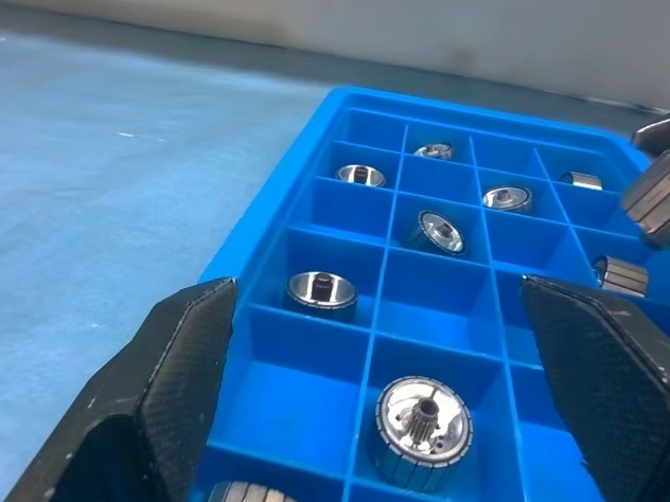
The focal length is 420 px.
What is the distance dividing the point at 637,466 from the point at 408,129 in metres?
0.30

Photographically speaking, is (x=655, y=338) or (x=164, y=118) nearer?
(x=655, y=338)

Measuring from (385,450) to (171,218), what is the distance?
0.20m

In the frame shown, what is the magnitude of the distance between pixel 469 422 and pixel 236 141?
0.984 feet

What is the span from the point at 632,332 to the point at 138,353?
8.2cm

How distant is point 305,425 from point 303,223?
0.12 meters

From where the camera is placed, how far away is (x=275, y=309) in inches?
6.69

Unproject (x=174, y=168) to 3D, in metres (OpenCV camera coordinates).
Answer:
(-0.123, -0.063, 0.318)

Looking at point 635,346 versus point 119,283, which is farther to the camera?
point 119,283

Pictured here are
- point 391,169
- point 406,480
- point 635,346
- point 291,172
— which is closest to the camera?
point 635,346

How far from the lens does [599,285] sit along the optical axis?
21.3 centimetres

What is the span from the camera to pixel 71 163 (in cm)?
31.0

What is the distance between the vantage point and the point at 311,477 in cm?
11.8

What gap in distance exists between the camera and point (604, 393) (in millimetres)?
71

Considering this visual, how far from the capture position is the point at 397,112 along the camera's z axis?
1.100 ft

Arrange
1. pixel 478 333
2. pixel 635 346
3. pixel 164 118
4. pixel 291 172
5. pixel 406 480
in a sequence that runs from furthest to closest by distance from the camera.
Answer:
pixel 164 118
pixel 291 172
pixel 478 333
pixel 406 480
pixel 635 346

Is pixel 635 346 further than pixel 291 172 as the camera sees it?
No

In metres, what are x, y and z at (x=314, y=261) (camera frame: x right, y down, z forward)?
(-0.011, 0.005, 0.216)

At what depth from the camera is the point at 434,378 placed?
16.7 centimetres

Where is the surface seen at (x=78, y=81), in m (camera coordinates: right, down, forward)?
(-0.280, -0.187, 0.448)

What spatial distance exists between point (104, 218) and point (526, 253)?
0.864 ft

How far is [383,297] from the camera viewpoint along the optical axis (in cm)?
21.9

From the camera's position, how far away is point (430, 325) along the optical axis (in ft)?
0.69
